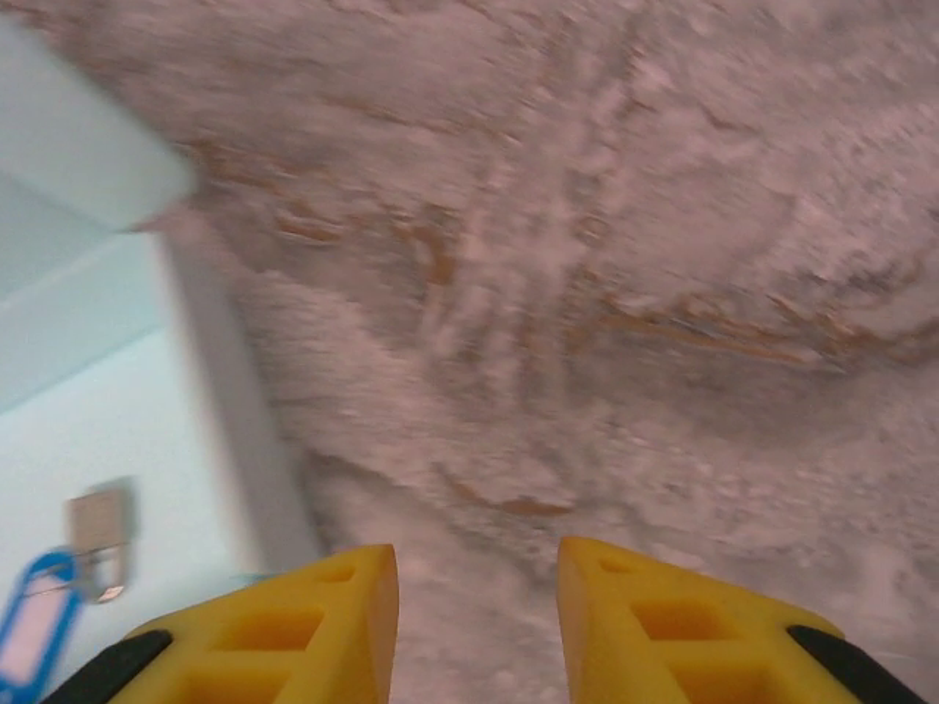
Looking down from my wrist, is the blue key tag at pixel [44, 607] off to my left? yes
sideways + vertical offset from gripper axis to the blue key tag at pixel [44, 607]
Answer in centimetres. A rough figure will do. 13 to the left, 8 down
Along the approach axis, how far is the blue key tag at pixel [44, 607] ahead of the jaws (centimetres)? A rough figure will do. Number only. 6
